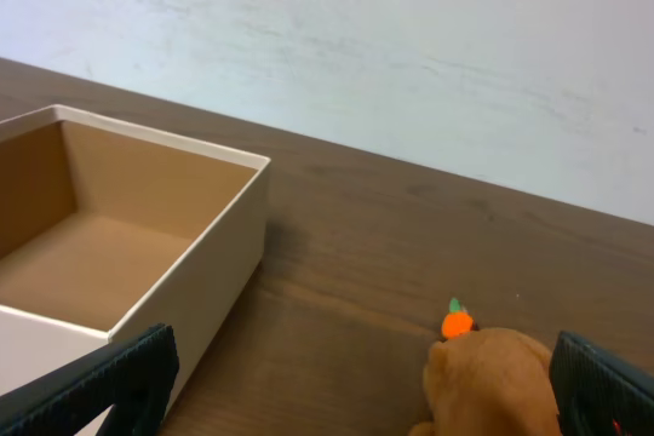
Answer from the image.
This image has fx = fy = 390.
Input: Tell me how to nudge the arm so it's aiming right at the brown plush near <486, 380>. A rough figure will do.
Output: Right: 7 cm, then down: 9 cm
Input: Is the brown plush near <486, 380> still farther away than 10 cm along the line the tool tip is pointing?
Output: No
